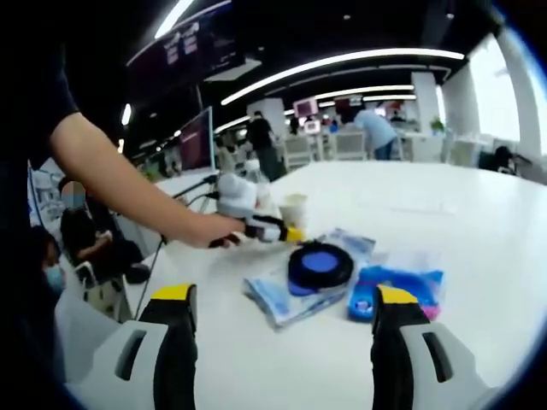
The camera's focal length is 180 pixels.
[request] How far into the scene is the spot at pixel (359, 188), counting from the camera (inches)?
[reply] 23.5 in
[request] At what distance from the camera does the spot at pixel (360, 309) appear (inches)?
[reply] 7.3 in
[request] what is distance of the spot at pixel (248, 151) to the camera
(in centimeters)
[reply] 382.8 cm
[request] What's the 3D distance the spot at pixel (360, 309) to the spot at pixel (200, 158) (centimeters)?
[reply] 69.5 cm
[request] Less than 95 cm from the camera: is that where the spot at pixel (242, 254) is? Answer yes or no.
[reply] Yes
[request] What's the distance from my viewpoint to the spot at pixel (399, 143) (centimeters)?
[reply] 239.5 cm
